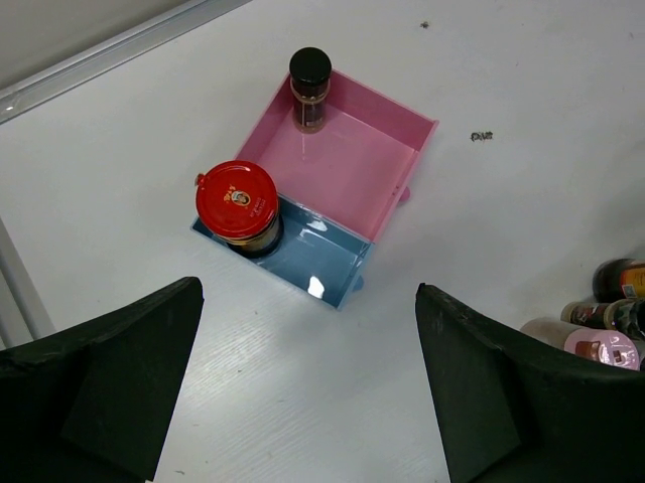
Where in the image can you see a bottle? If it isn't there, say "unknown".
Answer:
309,90
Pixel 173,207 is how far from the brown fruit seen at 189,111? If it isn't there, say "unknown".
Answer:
unknown
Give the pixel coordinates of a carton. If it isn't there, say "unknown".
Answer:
unknown
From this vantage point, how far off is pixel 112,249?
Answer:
44.5 centimeters
